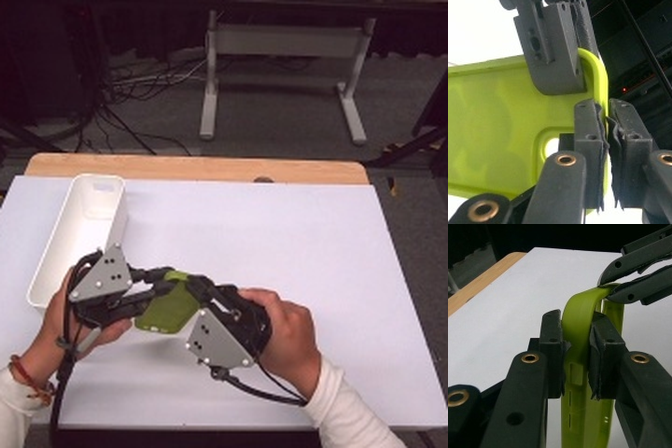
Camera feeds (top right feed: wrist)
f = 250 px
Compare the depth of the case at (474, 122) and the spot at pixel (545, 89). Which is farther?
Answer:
Depth comparison of the case at (474, 122) and the spot at pixel (545, 89): the farther is the case at (474, 122).
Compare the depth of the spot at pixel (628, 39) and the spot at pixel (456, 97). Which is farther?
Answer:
Depth comparison of the spot at pixel (628, 39) and the spot at pixel (456, 97): the farther is the spot at pixel (628, 39).
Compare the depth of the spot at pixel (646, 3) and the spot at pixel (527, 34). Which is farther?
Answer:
Depth comparison of the spot at pixel (646, 3) and the spot at pixel (527, 34): the farther is the spot at pixel (646, 3).
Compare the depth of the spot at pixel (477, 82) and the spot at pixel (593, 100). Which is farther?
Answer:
Depth comparison of the spot at pixel (477, 82) and the spot at pixel (593, 100): the farther is the spot at pixel (477, 82).
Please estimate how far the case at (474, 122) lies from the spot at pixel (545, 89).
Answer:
The spot at pixel (545, 89) lies at a distance from the case at (474, 122) of about 5.5cm.
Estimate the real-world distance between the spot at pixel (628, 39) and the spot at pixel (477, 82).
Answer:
As the crow flies, the spot at pixel (628, 39) to the spot at pixel (477, 82) is 149.0cm.
